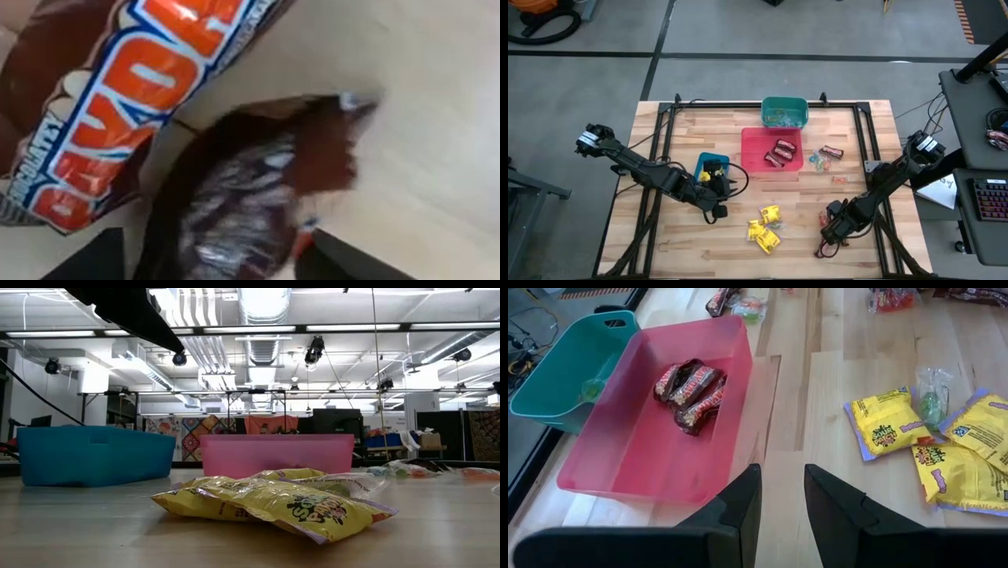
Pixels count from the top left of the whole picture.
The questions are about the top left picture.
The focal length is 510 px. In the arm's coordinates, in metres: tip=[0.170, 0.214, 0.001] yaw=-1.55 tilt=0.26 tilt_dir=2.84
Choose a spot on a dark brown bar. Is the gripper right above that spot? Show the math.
Dark brown bar: at (223, 265)
Where the gripper would land: (225, 255)
Offset right in the image ≈ -0.001 m
Offset up in the image ≈ 0.014 m
Image right, in the arm's axes = (cos(yaw), sin(yaw)) = (cos(-1.55), sin(-1.55)) = (0.021, -1.000)
Image up, in the arm's axes = (-sin(yaw), cos(yaw)) = (1.000, 0.021)
Move = offset right · image right + offset up · image up = -0.001 · (0.021, -1.000) + 0.014 · (1.000, 0.021) = (0.014, 0.001) m
Target = tip + move = (0.170, 0.214) + (0.014, 0.001) = (0.184, 0.215) m
Length of the move = √(0.014² + 0.001²) = 0.014 m
Lined up (within 0.02 m)? 0.014 < 0.02, so yes
